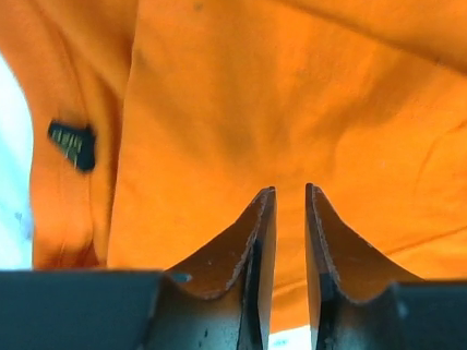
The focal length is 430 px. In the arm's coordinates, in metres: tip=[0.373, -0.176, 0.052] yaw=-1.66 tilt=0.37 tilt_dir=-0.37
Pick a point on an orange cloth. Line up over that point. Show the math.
Orange cloth: at (414, 49)
Where the gripper would land: (280, 145)
Offset right in the image ~ 0.052 m
Offset up in the image ~ 0.041 m
Image right, in the arm's axes = (cos(yaw), sin(yaw)) = (cos(-1.66), sin(-1.66)) = (-0.089, -0.996)
Image up, in the arm's axes = (-sin(yaw), cos(yaw)) = (0.996, -0.089)
Move = offset right * image right + offset up * image up = 0.052 * (-0.089, -0.996) + 0.041 * (0.996, -0.089) = (0.036, -0.055) m
Goal = tip + move = (0.373, -0.176) + (0.036, -0.055) = (0.409, -0.231) m
Length of the move = sqrt(0.036**2 + (-0.055)**2) = 0.066 m
Lined up before the move (within 0.02 m)? 0.066 >= 0.02, so no
